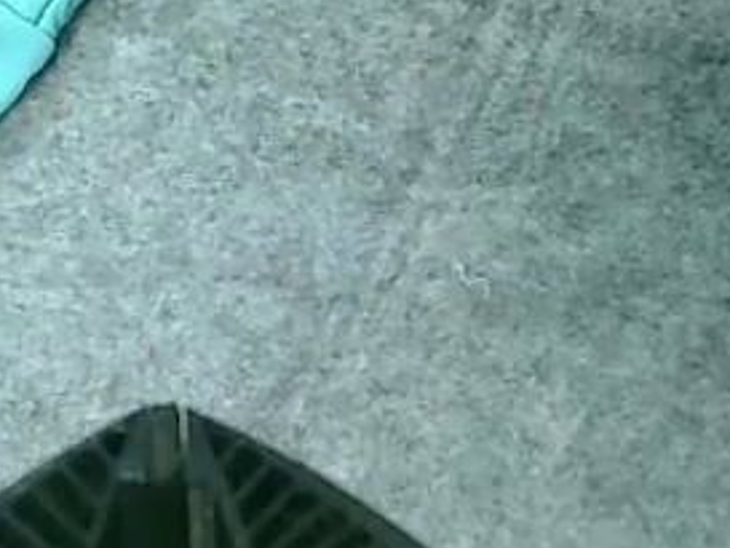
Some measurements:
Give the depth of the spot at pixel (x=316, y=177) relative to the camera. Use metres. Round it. Roughly 0.24 metres
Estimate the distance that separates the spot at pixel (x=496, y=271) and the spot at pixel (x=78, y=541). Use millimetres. Roughly 147 millimetres
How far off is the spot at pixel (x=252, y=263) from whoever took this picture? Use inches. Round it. Roughly 10 inches
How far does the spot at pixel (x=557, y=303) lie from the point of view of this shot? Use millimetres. Roughly 242 millimetres
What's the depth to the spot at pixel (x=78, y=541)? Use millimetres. Roughly 106 millimetres
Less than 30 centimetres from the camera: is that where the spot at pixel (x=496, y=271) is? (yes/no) Yes
